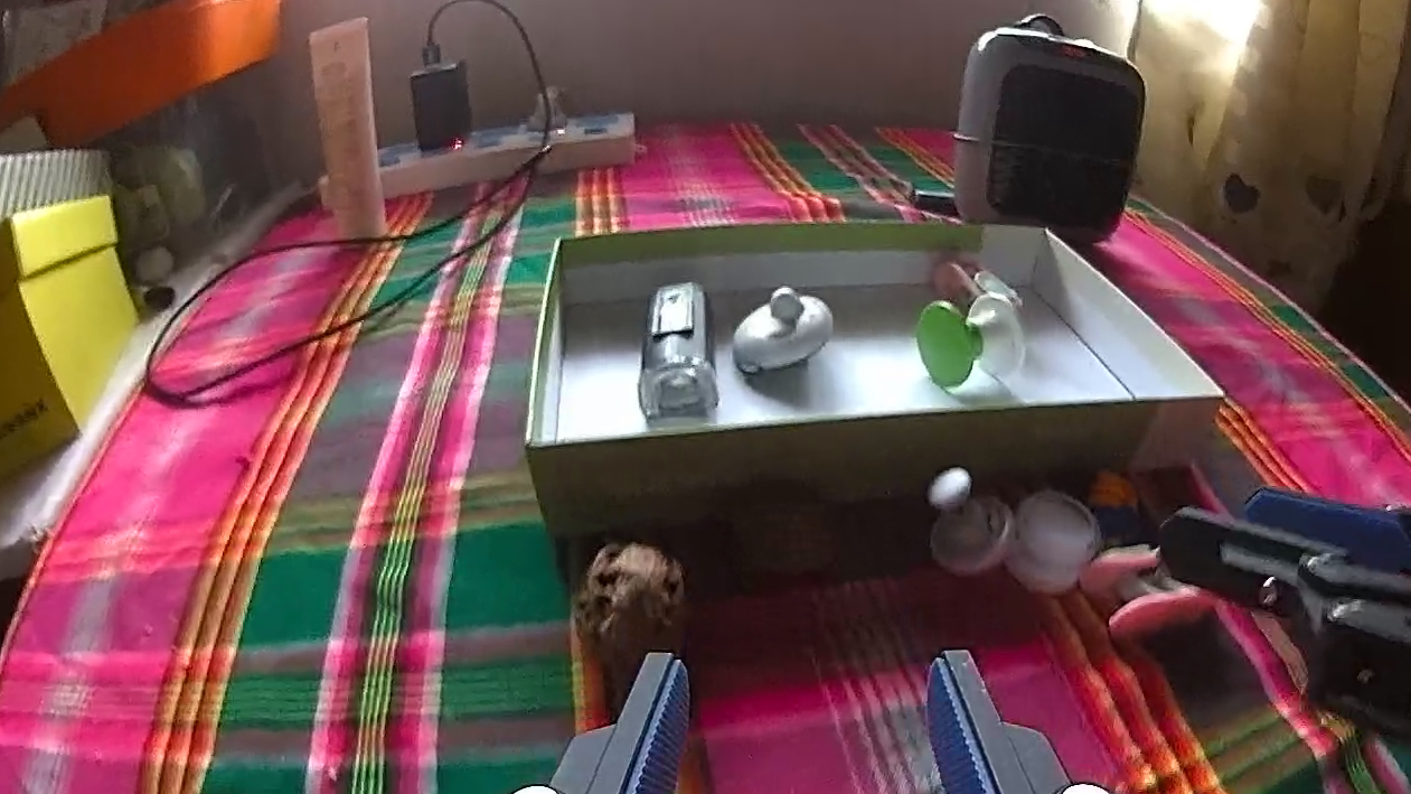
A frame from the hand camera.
### Check which of the tall pale tube located at x=346, y=125 and the green-white spool located at x=957, y=341 is farther from the camera. Tell me briefly.
That's the tall pale tube.

### Which lies at a shorter distance from the camera: the grey heater located at x=1045, y=119 or the brown cone located at x=631, y=601? Tell me briefly.
Closer: the brown cone

### Check whether the grey-white disc toy located at x=781, y=329 measures more than 0.8 inches from side to side.
Yes

